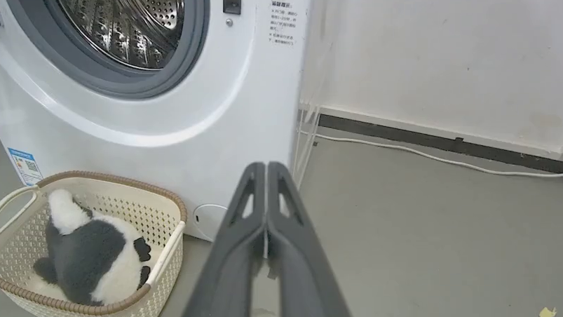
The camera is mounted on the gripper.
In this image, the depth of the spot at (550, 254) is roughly 757 mm.
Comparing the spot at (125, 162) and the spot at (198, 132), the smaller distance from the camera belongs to the spot at (198, 132).
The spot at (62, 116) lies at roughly 573 mm from the camera.
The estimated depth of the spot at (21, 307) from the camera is 561 mm.
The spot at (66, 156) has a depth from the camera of 630 mm.
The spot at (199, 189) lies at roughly 582 mm from the camera.
